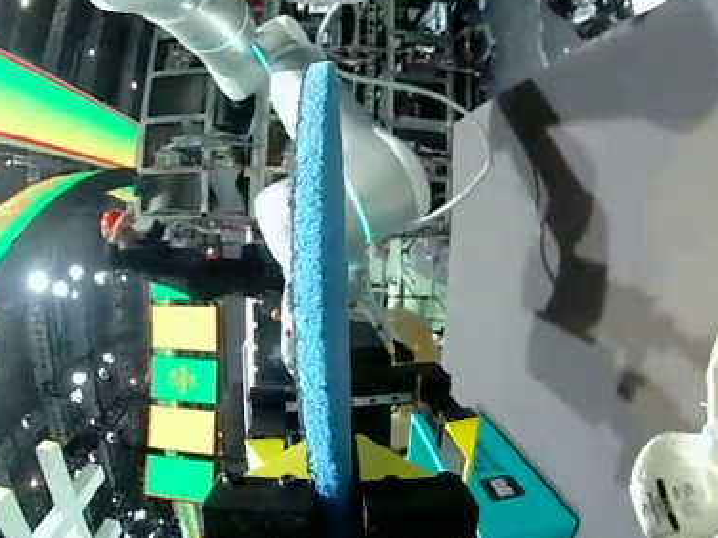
which is deeper the insole at 317,273 or point 413,268 Point 413,268 is the more distant one.
Who is nearer to the camera, point 56,521 or point 648,378? It's point 648,378.
Point 126,365 — depth? 6.32m, roughly.
What distance separates point 527,434 from the camera? 0.56m from the camera.
Along the optical axis, what's the offset from point 405,75 to point 180,521? My estimate is 3.65m.
Checking: how far is the insole at 317,273 from point 405,75? I'd say 2.59m.
